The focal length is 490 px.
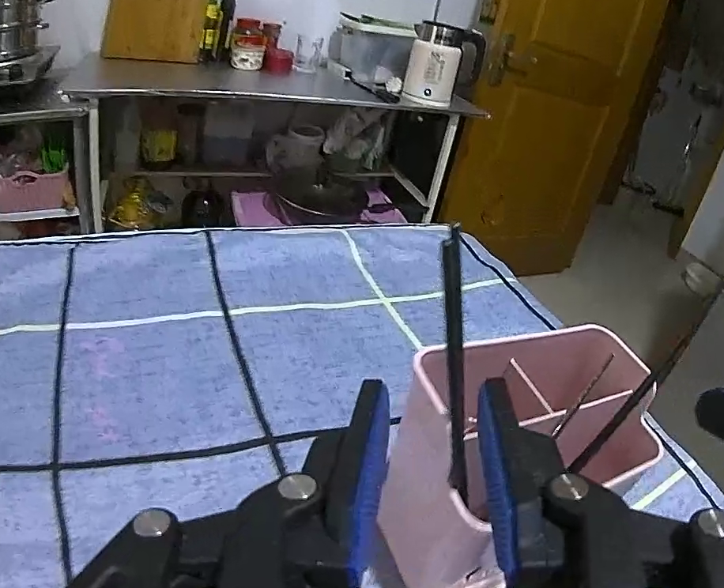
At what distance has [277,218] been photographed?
1.43 metres

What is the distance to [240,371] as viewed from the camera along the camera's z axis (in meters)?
0.40

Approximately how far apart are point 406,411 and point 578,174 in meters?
1.87

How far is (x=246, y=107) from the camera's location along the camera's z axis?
1423 mm

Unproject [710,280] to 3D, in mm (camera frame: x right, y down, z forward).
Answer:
(2045, -53, 2337)

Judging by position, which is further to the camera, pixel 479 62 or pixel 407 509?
pixel 479 62

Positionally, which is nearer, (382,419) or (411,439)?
(382,419)

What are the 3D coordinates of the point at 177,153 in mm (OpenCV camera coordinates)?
(-598, -432, 1426)

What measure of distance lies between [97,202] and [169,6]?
62.4cm

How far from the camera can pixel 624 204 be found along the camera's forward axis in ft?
10.64

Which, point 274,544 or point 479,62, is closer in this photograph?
point 274,544

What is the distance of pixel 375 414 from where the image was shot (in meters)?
0.11

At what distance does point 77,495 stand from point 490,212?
168.9 cm

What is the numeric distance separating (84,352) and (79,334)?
24 millimetres

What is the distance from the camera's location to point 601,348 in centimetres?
29.8

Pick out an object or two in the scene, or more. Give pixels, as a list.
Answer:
- black chopstick [455, 358]

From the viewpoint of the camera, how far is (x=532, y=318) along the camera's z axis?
529 mm

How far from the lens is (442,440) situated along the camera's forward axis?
218mm
